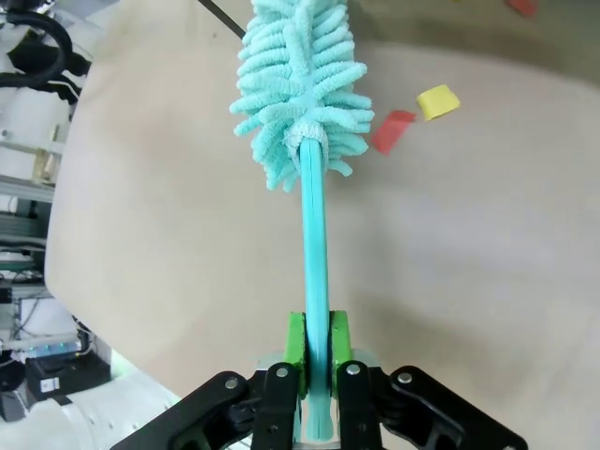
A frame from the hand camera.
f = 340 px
Is the red scrap at (393, 129) nearer the camera than point (337, 356) is? True or false?
Answer:
false
depth check: the handle at (314, 235) vs point (436, 97), which is farther
Answer:
My answer is point (436, 97).
What distance separates the yellow scrap from the camera (cm)? No need to be exact.
Answer:
The yellow scrap sits about 25 centimetres away.
